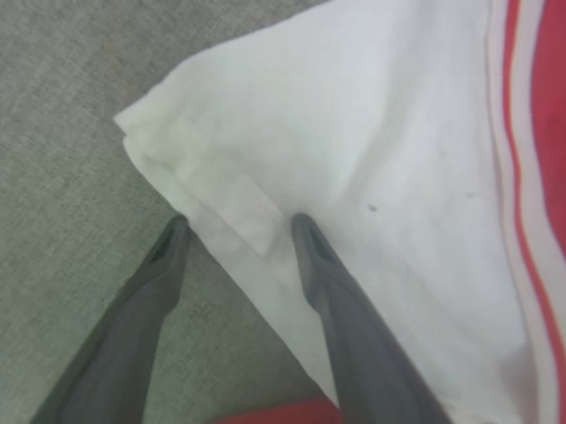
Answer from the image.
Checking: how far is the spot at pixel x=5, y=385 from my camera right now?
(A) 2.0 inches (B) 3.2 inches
B
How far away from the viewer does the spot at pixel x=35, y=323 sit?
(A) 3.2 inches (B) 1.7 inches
A
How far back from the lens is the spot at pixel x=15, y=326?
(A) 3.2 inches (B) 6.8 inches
A
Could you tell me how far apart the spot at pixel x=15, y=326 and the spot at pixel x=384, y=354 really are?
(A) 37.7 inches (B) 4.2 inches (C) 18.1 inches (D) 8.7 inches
B
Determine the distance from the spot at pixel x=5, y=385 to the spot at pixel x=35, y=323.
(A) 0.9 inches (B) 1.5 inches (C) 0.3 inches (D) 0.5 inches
A
